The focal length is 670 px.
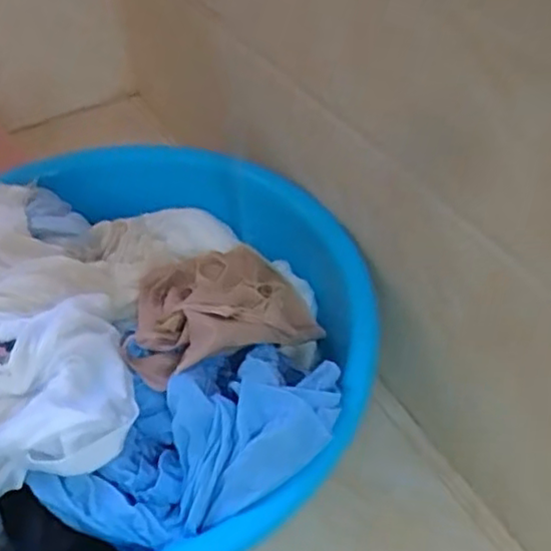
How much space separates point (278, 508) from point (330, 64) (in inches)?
14.33

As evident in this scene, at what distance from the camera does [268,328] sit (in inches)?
21.77

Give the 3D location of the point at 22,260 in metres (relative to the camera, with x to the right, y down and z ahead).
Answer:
(-0.221, -0.013, 0.581)

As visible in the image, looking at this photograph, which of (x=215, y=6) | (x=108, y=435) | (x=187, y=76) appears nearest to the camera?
(x=108, y=435)

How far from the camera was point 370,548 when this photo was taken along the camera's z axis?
616mm

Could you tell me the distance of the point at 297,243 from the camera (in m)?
0.714

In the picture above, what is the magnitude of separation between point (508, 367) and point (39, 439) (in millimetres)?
374

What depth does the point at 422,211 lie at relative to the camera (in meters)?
0.591

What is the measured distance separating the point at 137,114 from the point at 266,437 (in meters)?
0.792

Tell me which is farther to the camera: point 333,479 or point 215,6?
point 215,6

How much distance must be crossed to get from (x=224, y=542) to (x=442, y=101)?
0.367 m

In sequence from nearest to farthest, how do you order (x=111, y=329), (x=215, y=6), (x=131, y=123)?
(x=111, y=329), (x=215, y=6), (x=131, y=123)

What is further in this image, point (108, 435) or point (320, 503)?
point (320, 503)

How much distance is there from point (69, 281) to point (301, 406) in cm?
23.5

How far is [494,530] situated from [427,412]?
0.403 ft

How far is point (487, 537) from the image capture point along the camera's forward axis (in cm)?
62.5

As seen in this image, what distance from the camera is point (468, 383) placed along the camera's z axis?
2.050 feet

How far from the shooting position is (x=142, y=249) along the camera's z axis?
635mm

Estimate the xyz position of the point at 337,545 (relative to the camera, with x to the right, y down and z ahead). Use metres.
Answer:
(0.056, 0.245, 0.615)

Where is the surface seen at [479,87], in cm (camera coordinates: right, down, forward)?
(15.3, -14.1, 50.1)

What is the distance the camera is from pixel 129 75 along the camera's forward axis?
42.67 inches

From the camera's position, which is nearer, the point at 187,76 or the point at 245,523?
the point at 245,523

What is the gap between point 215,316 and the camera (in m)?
0.543
